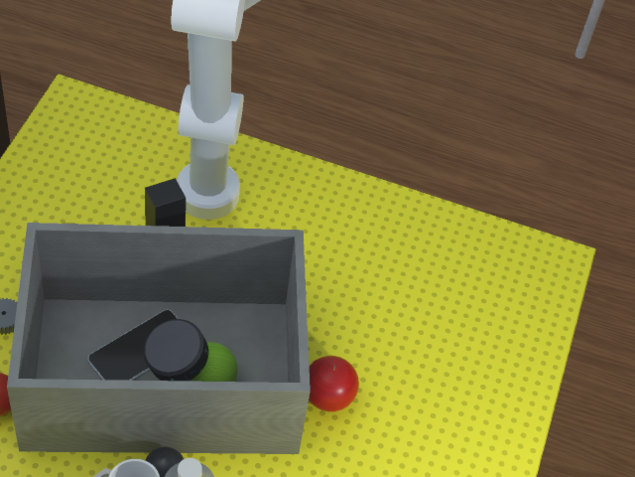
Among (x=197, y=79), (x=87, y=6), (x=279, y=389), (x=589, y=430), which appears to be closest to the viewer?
(x=279, y=389)

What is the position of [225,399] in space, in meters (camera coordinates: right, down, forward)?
(-0.118, 0.207, 1.638)

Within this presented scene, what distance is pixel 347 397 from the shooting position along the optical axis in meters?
1.77

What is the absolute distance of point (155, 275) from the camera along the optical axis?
183.8 cm

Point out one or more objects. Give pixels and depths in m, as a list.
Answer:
- can [176,351]: 1.721 m

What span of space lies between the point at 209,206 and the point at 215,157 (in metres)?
0.10

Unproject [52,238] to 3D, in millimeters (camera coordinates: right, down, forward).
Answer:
(-366, 1, 1760)

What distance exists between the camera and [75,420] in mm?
1665

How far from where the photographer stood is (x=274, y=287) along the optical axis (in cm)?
187.4

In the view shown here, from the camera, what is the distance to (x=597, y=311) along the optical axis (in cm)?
304.7

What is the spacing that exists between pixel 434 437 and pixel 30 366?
0.57 meters

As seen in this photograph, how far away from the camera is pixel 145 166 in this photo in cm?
205.0

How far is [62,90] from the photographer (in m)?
2.13

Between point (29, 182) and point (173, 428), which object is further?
point (29, 182)

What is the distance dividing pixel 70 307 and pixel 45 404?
0.869 feet

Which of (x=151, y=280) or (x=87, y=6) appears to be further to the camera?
(x=87, y=6)

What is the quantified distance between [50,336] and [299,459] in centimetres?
40.3

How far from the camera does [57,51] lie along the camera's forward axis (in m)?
3.40
